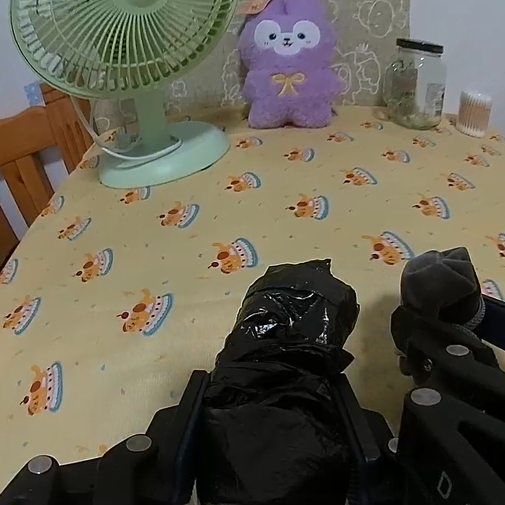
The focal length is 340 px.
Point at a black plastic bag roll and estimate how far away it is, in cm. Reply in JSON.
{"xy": [273, 462], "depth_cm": 7.5}
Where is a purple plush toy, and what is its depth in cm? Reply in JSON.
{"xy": [288, 45], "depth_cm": 36.6}
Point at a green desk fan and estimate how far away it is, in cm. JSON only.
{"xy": [141, 13], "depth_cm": 19.1}
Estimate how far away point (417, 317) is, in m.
0.115
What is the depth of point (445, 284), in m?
0.115
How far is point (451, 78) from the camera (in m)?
0.461
